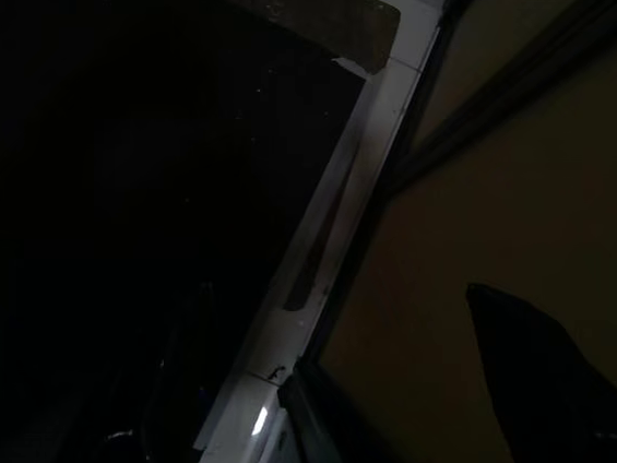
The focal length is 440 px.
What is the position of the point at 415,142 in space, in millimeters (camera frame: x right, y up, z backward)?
(166, 138, -693)

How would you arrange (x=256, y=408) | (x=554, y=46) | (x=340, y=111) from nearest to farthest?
(x=554, y=46) → (x=256, y=408) → (x=340, y=111)

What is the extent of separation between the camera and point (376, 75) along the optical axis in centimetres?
80.1

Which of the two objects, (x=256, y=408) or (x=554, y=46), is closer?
(x=554, y=46)

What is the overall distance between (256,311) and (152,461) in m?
0.645

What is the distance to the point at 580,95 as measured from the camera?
0.959ft

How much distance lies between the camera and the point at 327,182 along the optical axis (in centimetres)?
75.8

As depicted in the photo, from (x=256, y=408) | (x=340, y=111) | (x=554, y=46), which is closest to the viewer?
(x=554, y=46)

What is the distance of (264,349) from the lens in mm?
694

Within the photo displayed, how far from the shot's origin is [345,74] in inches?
31.17

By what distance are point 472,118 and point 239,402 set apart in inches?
20.05

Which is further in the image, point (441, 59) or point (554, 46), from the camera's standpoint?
point (441, 59)

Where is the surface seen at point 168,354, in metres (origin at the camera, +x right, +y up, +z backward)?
(-0.026, -0.023, -0.081)

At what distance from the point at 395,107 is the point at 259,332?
0.458 metres

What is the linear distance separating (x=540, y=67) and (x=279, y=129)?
0.465m

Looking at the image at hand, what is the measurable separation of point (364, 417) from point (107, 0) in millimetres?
753

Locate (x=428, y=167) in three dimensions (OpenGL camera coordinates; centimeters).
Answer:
(15.0, 8.0, -55.7)

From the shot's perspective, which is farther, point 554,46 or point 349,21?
point 349,21

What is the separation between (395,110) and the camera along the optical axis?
79.6cm

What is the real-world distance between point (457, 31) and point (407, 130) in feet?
0.608

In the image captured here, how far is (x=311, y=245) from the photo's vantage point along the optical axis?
2.418 feet

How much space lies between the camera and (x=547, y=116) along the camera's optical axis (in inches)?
12.75

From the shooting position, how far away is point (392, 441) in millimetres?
342
